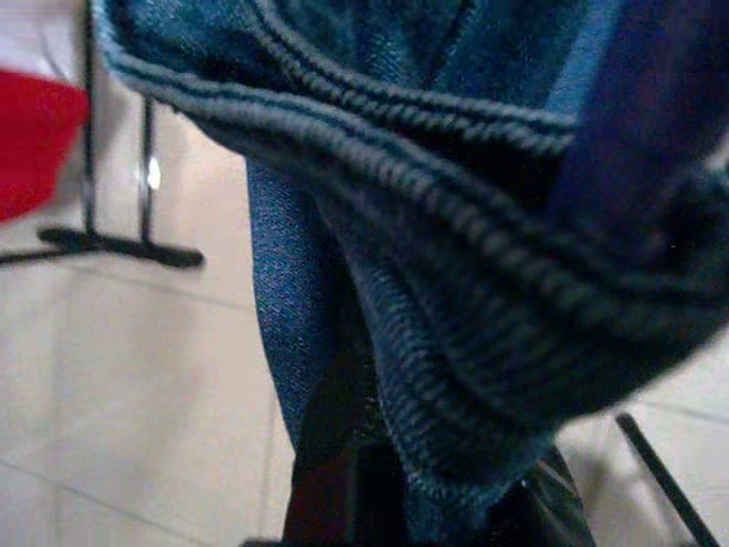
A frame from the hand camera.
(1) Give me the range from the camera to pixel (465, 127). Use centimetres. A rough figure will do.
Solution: 5 cm
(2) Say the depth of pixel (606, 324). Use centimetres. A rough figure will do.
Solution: 5 cm
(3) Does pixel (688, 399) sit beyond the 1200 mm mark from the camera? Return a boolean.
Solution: False
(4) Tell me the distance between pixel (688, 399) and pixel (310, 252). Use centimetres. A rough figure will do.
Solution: 67 cm
